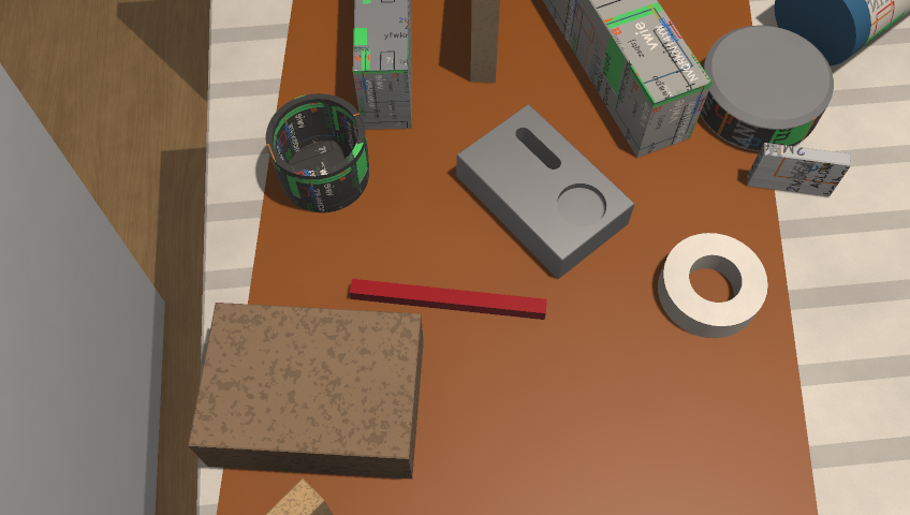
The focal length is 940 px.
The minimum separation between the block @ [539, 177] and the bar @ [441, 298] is 2.0cm.
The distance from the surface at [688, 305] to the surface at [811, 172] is 12.4cm.
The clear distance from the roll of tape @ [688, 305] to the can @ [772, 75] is 7.8cm.
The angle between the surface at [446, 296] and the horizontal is 1 degree.
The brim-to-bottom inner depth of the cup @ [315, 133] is 4.5cm.
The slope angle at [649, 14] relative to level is 0 degrees.
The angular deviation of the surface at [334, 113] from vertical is 0 degrees.
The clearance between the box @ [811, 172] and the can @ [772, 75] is 1.7cm.
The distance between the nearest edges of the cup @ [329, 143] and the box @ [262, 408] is 8.5cm.
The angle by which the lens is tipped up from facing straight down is 27 degrees.
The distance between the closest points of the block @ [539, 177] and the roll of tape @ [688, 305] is 3.5cm.
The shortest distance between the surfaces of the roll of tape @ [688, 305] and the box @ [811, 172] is 5.3cm.
